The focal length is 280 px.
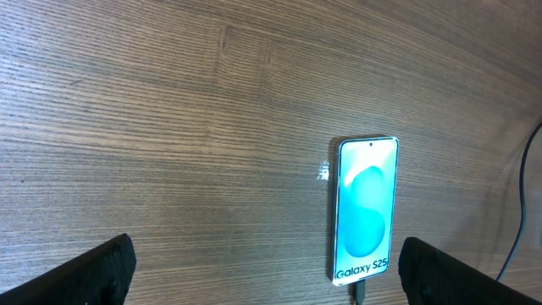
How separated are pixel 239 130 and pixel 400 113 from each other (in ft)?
0.56

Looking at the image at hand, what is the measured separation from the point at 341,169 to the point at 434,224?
0.548 feet

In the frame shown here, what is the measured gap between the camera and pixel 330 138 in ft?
0.81

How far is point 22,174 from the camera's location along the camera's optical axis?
164 mm

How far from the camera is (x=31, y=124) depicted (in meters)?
0.16

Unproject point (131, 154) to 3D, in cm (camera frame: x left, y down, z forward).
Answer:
(9.5, 0.1, 18.6)

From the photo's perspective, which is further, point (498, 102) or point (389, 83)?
point (498, 102)

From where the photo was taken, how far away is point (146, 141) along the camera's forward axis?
0.19 m

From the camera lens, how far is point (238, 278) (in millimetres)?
233

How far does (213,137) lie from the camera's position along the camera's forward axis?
206 millimetres

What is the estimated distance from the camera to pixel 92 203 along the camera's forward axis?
0.593ft

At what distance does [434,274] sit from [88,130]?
0.641ft

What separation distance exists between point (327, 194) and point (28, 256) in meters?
0.22

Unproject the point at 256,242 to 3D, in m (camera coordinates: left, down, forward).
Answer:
(0.013, 0.076, 0.234)

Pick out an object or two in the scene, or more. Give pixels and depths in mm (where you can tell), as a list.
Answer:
- phone (366,210): 267 mm
- dark connector (360,293)

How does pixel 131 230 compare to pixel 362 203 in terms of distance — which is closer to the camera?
pixel 131 230

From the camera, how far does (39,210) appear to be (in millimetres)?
170

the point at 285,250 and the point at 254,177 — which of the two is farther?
the point at 285,250
